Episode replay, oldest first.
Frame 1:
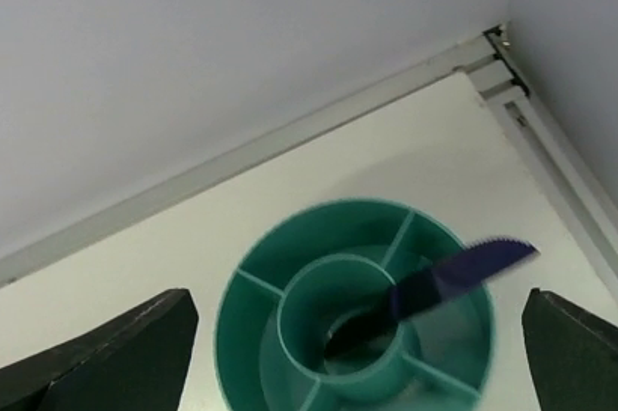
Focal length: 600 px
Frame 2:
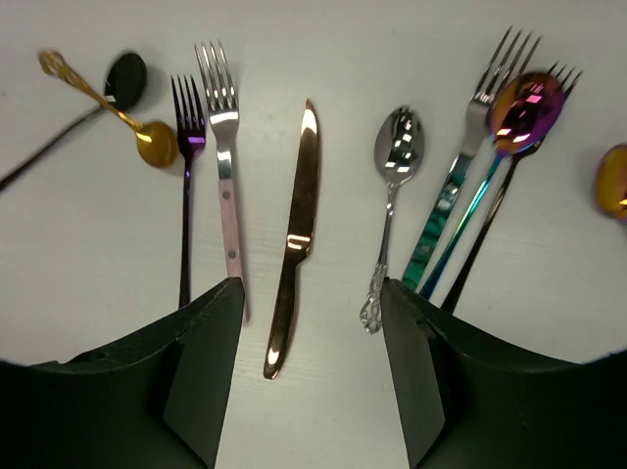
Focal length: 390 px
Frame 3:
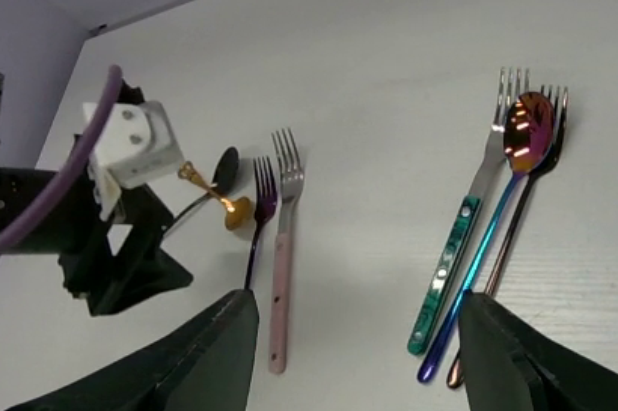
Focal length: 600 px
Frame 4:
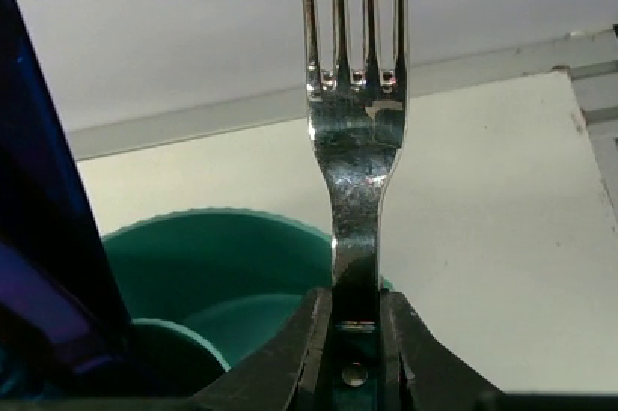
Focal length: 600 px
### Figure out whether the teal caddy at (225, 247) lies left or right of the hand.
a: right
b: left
b

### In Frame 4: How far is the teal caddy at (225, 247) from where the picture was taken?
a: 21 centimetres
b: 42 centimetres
a

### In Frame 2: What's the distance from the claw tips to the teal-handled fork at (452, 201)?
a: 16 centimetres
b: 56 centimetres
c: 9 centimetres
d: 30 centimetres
a

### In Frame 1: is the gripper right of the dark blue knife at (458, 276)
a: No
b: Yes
a

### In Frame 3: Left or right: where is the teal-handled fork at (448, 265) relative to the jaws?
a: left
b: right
b

